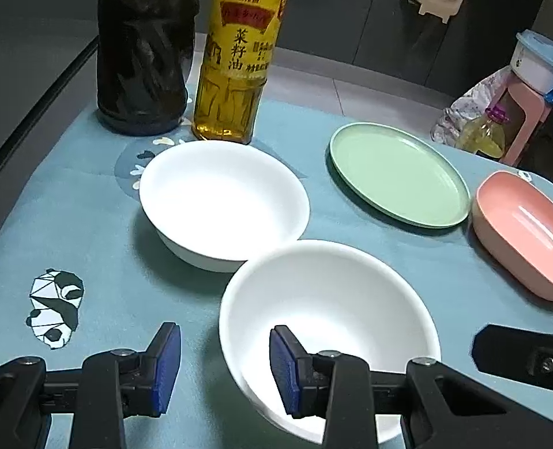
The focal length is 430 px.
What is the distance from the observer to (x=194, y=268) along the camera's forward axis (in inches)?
10.41

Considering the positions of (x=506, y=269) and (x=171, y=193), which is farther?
(x=506, y=269)

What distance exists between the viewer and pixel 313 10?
1.501 meters

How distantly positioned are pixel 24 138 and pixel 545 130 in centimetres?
127.5

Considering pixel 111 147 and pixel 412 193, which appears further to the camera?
pixel 412 193

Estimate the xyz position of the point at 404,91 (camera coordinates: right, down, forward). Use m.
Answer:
(0.554, -0.559, 1.730)

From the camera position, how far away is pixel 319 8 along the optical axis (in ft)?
4.899

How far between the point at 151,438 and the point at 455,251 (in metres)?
0.275

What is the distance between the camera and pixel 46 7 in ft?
1.462

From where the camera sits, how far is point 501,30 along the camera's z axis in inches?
57.97

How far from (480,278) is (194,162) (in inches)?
9.56

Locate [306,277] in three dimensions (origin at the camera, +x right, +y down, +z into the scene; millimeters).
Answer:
(17, 29, 241)

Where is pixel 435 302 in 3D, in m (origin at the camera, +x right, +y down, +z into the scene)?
(0.117, 0.055, 0.297)

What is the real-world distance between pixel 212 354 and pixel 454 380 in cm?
16.2

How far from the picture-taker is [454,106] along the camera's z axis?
1.461 meters

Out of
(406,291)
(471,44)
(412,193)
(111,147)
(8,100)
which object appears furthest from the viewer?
(471,44)

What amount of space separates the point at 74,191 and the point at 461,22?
167.4cm

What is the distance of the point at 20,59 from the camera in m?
0.419

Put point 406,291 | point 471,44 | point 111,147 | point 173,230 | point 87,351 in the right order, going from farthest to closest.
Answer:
point 471,44
point 111,147
point 173,230
point 406,291
point 87,351

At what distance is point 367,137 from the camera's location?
42.3 cm

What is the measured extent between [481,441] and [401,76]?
181.5 cm

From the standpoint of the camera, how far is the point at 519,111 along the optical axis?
3.780 ft
